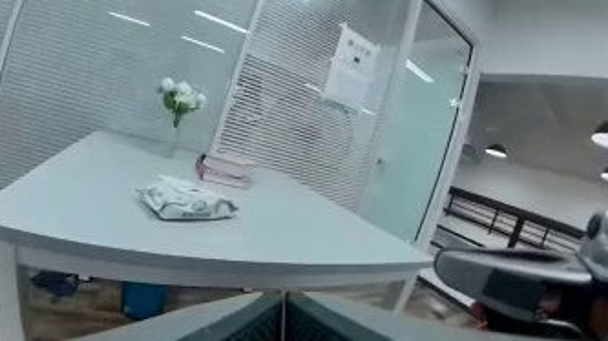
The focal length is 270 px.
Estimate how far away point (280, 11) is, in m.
1.411
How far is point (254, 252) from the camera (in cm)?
48.2
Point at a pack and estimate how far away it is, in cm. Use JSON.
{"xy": [187, 205], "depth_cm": 51.0}
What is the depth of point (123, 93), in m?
1.167
